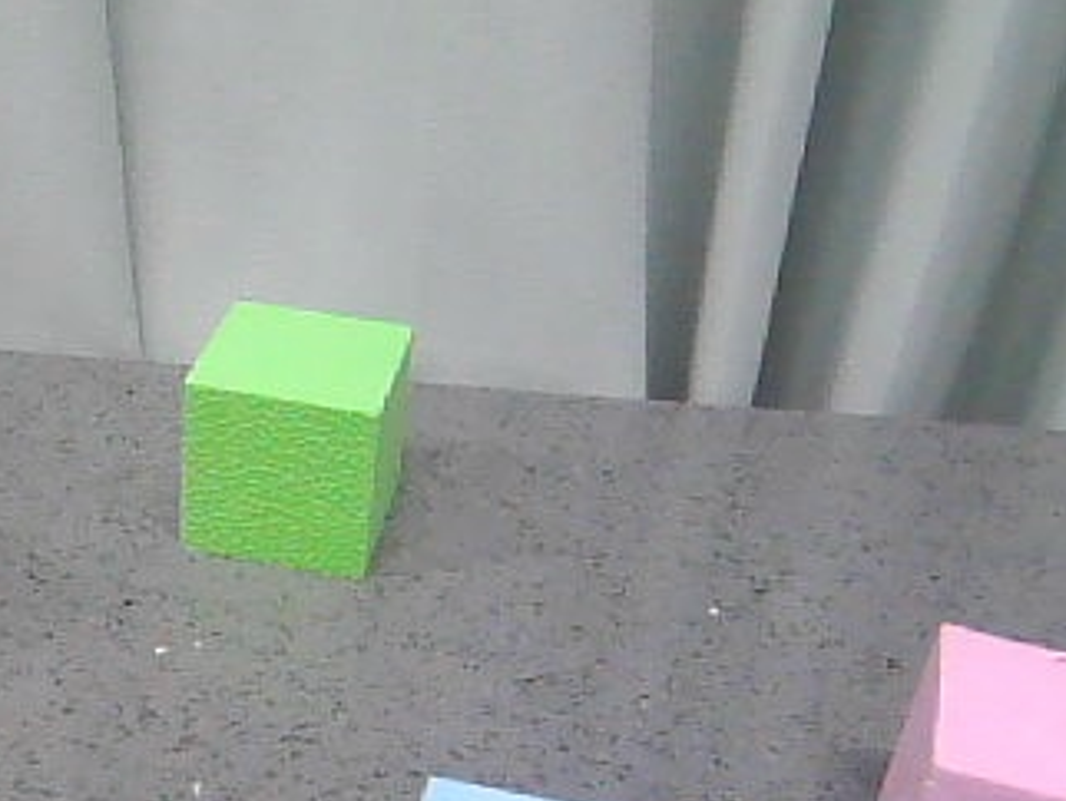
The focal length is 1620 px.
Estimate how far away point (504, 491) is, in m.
0.567
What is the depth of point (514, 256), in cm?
60.0
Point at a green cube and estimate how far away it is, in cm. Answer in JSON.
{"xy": [289, 392], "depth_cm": 48.5}
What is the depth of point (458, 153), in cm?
57.9
